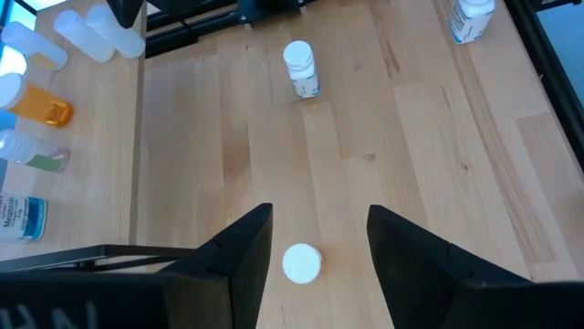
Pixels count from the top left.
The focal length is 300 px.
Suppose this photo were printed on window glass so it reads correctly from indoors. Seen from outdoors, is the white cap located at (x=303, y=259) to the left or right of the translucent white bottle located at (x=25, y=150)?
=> left
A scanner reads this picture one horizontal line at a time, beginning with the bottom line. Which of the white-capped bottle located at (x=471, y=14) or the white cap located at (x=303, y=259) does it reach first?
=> the white cap
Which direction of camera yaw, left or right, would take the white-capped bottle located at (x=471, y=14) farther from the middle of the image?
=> left
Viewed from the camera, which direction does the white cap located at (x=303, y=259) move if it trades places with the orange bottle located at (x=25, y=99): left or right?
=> left
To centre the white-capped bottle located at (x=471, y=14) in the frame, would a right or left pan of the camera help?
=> right
